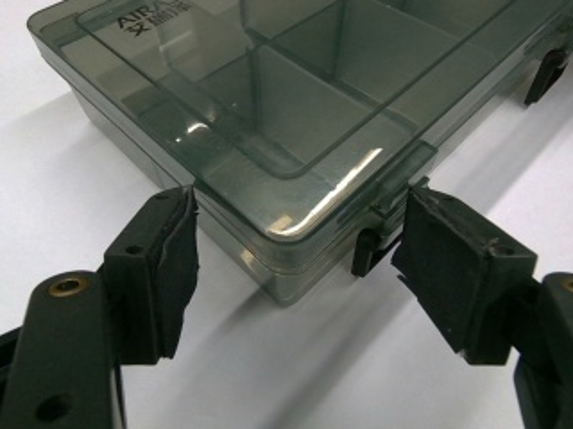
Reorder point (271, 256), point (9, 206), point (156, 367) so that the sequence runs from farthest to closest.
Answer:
1. point (9, 206)
2. point (156, 367)
3. point (271, 256)

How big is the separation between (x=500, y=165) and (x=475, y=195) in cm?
2.1

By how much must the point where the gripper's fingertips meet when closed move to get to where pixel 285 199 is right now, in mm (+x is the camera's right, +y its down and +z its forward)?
(-6, -6, -17)

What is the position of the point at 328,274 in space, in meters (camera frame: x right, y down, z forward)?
(0.014, 0.020, 0.131)

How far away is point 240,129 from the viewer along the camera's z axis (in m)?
0.10

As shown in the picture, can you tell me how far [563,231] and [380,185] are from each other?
0.291 feet

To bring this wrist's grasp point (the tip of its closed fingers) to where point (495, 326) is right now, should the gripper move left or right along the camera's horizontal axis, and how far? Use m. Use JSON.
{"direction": "right", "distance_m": 0.031}

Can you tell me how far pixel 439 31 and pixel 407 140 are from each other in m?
0.05

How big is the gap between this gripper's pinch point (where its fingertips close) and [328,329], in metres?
0.04

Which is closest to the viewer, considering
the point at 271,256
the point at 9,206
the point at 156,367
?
the point at 271,256

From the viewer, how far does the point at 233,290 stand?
0.13m

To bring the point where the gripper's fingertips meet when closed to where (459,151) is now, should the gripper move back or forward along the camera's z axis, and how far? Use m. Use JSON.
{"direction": "forward", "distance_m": 0.050}

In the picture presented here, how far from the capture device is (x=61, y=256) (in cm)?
13.4

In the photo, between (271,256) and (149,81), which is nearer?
(271,256)

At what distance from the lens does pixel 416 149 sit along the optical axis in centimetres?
10.1

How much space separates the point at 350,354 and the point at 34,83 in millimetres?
192

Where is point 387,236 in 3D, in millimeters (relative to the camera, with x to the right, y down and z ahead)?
(26, 6, 102)

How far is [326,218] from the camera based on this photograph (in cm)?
9.2

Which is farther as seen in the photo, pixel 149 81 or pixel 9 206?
pixel 9 206

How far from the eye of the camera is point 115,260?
0.207ft

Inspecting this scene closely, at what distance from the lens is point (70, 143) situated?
164mm

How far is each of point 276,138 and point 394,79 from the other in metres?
0.04

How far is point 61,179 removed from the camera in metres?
0.15

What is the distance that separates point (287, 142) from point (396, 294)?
0.209ft

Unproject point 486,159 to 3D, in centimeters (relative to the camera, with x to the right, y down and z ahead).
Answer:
(8.1, -2.2, 15.9)

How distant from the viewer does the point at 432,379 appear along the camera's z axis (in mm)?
113

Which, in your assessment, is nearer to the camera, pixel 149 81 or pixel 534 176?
pixel 149 81
